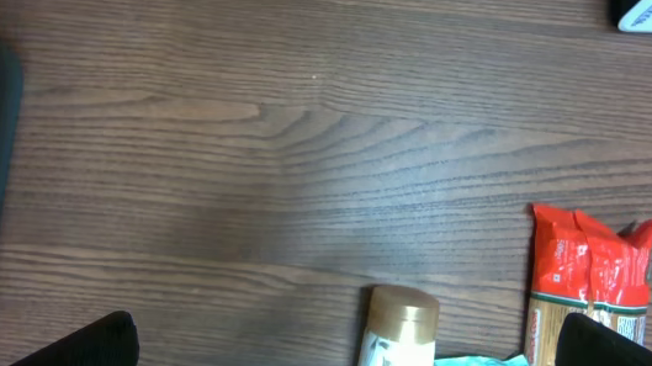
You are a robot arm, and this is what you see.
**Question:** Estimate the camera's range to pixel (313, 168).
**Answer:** 312 mm.

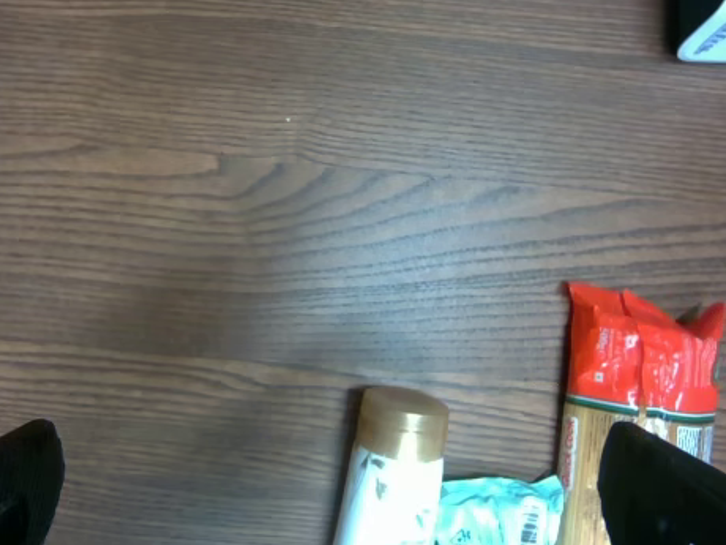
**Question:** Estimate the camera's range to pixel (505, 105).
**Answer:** 328 mm.

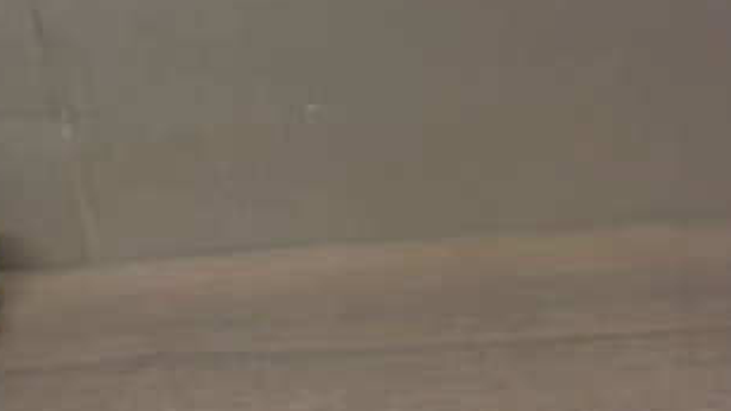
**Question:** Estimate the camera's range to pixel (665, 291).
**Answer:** 533 mm.

